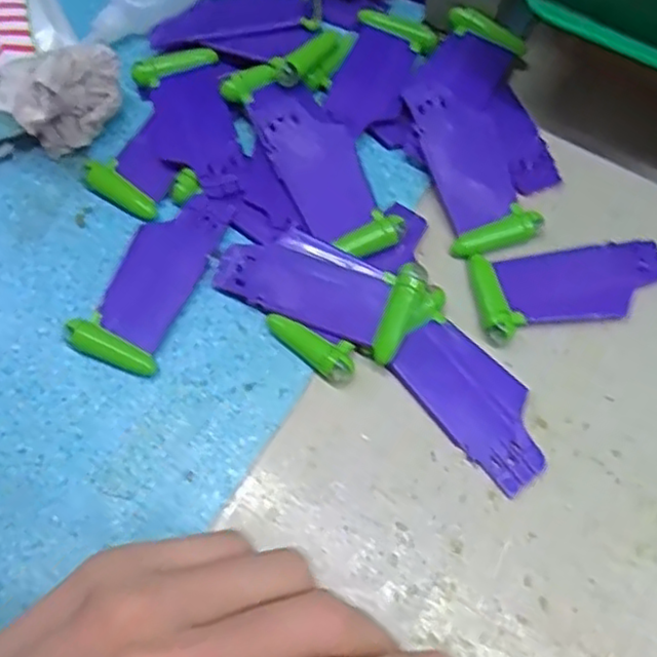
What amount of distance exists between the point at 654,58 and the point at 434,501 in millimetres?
203

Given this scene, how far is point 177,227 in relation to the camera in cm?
32.8

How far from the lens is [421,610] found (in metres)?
0.269

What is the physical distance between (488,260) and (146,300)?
15.7 cm

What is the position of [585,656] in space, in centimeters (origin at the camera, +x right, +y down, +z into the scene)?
(9.6, 12.2, 26.1)

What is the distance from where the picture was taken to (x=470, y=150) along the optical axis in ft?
1.102

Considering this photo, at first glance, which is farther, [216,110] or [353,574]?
[216,110]

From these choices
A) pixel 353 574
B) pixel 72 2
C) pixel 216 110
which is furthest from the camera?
pixel 72 2

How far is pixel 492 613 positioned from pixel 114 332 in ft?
0.638

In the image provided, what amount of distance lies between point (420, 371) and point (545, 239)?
0.091 meters

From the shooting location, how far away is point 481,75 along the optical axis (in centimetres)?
35.1

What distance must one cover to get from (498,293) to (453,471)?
0.083 meters

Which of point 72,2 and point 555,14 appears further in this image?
point 72,2

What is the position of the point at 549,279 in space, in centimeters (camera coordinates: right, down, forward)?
(10.1, -2.2, 31.9)

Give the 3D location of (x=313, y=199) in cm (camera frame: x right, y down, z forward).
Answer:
(-0.7, -6.0, 32.6)

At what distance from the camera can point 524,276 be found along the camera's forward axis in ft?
1.046

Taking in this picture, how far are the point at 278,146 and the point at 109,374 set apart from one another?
13.2 cm

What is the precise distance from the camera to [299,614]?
0.185 m

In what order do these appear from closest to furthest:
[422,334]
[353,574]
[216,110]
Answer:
[353,574]
[422,334]
[216,110]

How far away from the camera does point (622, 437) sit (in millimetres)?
293

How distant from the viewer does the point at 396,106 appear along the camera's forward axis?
1.144 feet

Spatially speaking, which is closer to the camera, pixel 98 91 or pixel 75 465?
pixel 75 465

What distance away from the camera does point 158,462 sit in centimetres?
29.2
